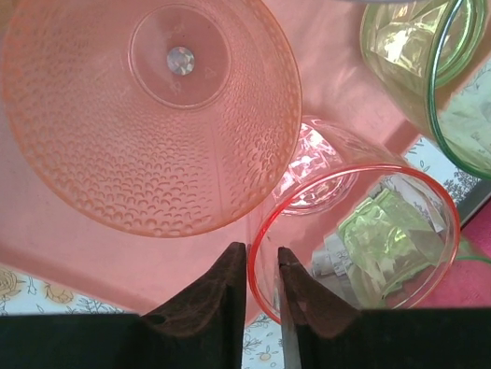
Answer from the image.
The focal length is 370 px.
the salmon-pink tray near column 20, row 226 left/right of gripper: left
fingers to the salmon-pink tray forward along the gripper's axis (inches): 1.8
